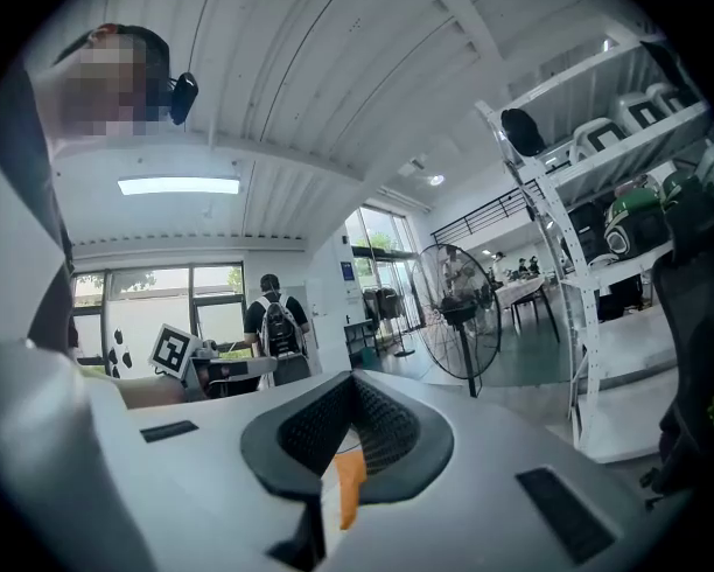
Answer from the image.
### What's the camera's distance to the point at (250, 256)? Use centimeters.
Approximately 283.8 cm.

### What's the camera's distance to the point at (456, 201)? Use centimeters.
Approximately 603.5 cm.

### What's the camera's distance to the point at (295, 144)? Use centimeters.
Approximately 144.9 cm.

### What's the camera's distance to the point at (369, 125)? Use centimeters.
Approximately 142.3 cm.

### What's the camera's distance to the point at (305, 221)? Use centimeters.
Approximately 288.4 cm.

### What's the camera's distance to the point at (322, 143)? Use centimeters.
Approximately 152.3 cm.

